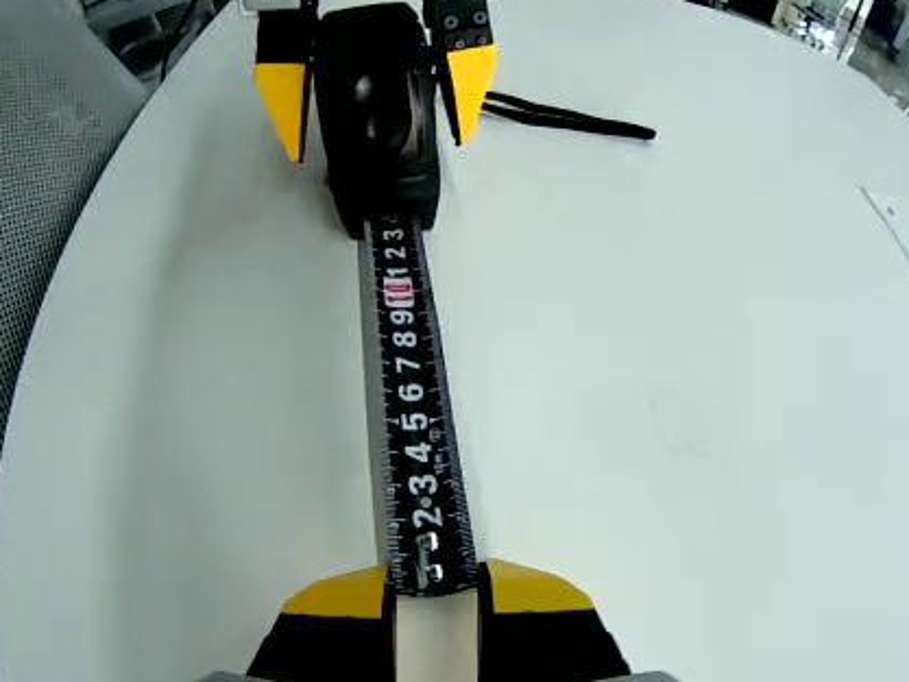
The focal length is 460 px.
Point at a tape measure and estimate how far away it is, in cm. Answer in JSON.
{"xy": [421, 497], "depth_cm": 12.5}
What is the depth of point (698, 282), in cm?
18.3
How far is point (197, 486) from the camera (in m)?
0.14
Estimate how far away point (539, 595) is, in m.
0.09
